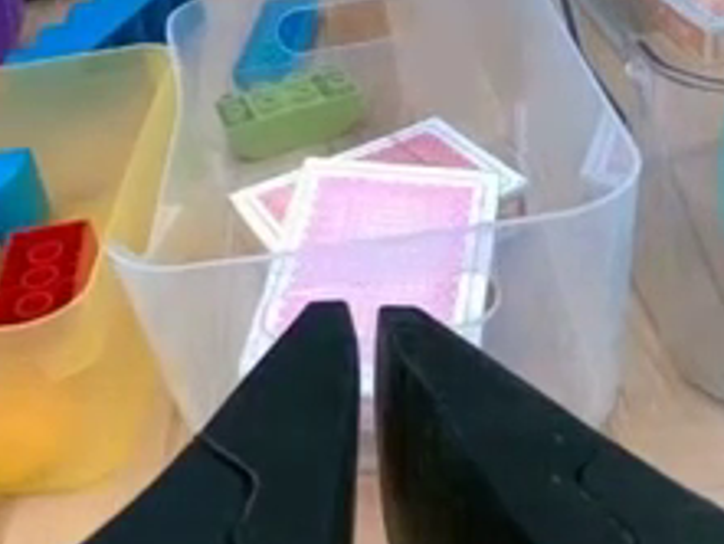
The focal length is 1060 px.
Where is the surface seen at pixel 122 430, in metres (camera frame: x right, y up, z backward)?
(-0.072, -0.047, -0.319)

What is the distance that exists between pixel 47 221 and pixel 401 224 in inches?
7.05

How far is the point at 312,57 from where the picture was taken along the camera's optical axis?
482 mm

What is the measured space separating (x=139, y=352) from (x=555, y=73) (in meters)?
0.167

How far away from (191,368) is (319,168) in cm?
10.0

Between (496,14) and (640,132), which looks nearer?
(640,132)

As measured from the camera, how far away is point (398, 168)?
35.7cm

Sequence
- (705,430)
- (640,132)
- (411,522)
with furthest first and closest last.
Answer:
(705,430), (640,132), (411,522)

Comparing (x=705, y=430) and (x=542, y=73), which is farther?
(x=542, y=73)

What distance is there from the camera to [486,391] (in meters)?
0.086

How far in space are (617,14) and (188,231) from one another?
16.0cm

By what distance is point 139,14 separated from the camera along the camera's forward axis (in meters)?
0.569

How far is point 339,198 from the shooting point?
349 millimetres

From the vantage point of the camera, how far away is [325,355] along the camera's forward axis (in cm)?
9.3

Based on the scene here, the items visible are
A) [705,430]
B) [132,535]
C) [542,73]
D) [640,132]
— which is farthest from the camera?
[542,73]

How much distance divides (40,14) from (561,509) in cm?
68.4

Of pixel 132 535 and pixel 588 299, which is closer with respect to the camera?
pixel 132 535

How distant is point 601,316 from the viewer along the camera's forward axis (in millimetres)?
282

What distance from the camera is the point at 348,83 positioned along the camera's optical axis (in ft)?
1.550

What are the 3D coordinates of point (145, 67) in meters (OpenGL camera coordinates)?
(-0.089, 0.084, -0.425)

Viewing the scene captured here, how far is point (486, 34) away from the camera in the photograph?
0.454m

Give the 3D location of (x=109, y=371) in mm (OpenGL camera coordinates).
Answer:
(-73, -28, -305)
